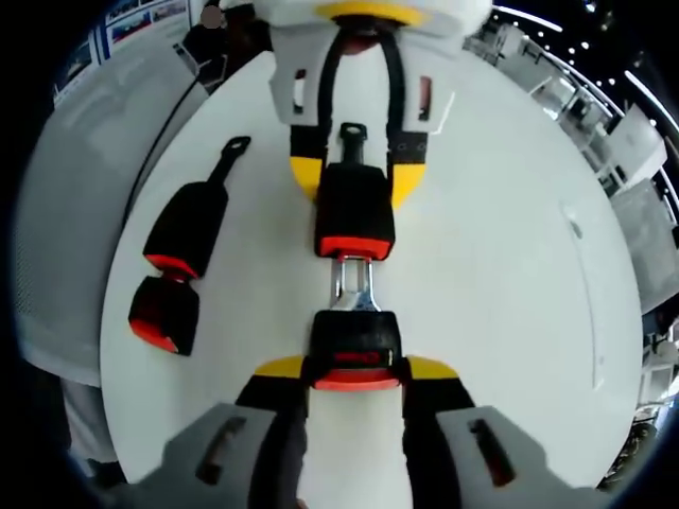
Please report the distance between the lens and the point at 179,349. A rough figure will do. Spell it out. ten centimetres
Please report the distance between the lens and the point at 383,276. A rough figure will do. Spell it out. fifteen centimetres
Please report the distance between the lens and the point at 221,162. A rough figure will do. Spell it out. seventeen centimetres
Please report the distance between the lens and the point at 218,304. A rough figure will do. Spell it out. thirteen centimetres
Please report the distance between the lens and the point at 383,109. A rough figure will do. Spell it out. twenty-four centimetres
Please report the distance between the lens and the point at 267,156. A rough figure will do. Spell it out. nineteen centimetres
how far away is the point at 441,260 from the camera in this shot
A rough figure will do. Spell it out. sixteen centimetres
